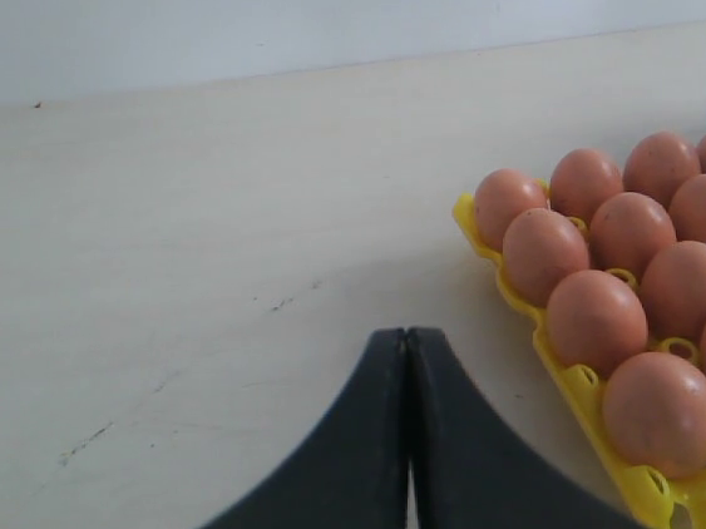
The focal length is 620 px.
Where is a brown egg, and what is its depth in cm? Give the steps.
Location: (661, 410)
Endpoints: (644, 464), (684, 360)
Apparent span = sqrt((684 - 644)**2 + (464 - 360)**2) = 111 px
True span ~ 4.1 cm
Distance = focal length * true span / apparent span = 620 * 4.1 / 111 = 22.9 cm
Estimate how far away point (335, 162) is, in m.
0.501
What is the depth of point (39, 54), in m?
0.604
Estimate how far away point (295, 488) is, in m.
0.068
